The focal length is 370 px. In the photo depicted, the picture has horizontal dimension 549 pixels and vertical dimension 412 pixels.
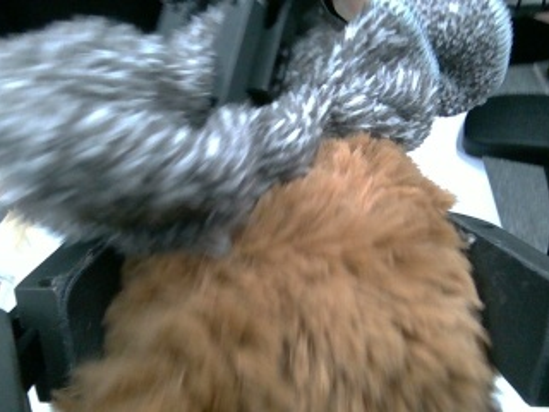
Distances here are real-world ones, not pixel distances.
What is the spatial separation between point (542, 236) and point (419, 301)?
1.147 m

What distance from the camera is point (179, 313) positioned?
65 mm

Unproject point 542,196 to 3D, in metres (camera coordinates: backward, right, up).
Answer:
(-1.076, 0.746, 0.027)

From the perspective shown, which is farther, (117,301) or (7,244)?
(7,244)

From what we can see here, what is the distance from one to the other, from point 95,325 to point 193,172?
0.117ft

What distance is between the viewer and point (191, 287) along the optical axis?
6.9 centimetres

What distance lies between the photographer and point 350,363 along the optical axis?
0.065 m

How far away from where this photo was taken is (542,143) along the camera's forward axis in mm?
339

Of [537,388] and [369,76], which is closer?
[537,388]

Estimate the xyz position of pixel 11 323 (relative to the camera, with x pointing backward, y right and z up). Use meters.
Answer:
(-0.059, -0.044, -0.020)

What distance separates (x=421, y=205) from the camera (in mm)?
84

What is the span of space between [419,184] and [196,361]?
6.2cm

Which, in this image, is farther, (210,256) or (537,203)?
(537,203)

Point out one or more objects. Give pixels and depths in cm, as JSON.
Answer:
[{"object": "brown fur", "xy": [301, 292], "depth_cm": 6.8}]

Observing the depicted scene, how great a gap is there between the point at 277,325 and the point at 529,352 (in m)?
0.048

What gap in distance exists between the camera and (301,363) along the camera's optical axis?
6.3 cm

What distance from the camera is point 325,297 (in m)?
0.069

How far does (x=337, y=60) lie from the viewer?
104 mm
